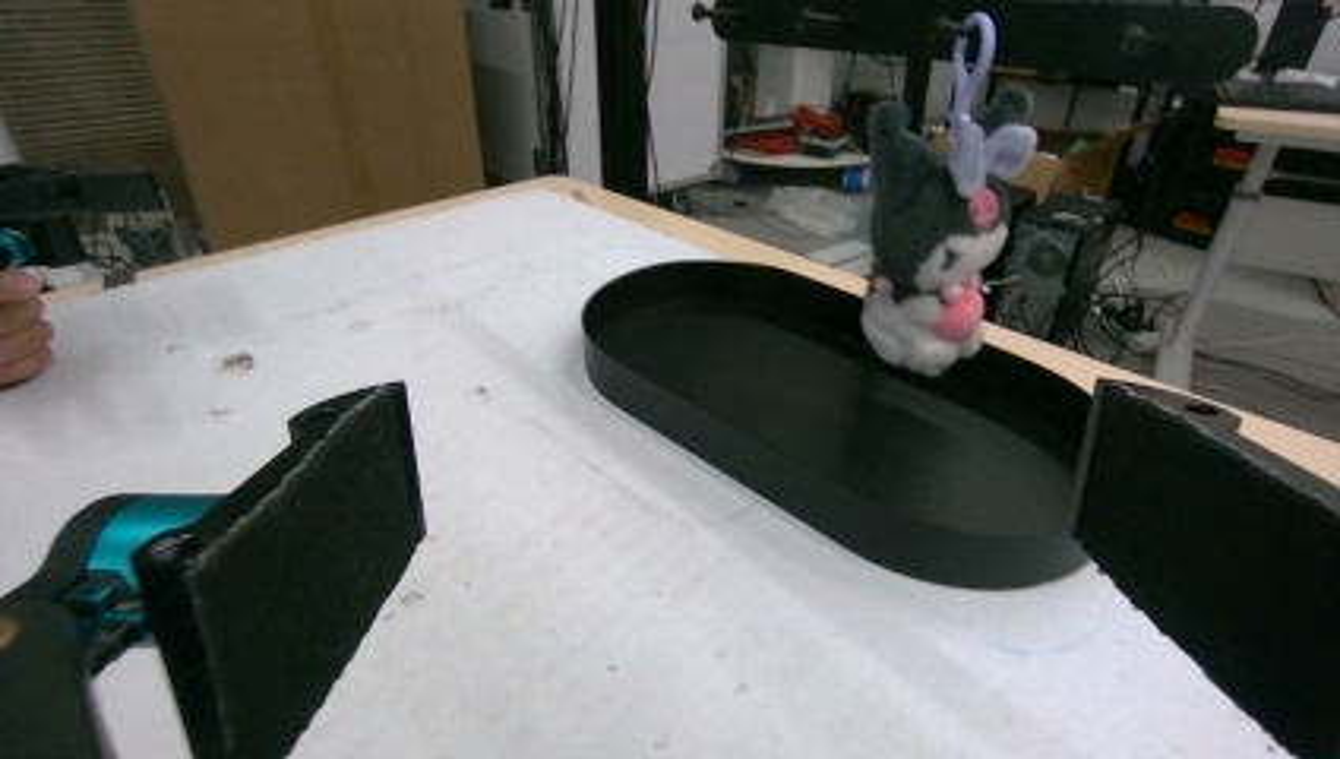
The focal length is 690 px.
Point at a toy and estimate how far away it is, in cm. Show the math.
Position in the image: (943, 197)
Opposite edges: (874, 191), (1007, 196)
Size in pixels = √((1007 − 874)² + (196 − 191)²) = 133 px
Physical size ≈ 5.6 cm
Depth = focal length × physical size ÷ size in pixels = 690 × 5.6 ÷ 133 = 29.1 cm
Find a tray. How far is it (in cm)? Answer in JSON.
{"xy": [918, 466], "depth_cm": 32.5}
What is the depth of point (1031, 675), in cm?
23.3
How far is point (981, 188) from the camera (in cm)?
28.6
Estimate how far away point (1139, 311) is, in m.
1.75
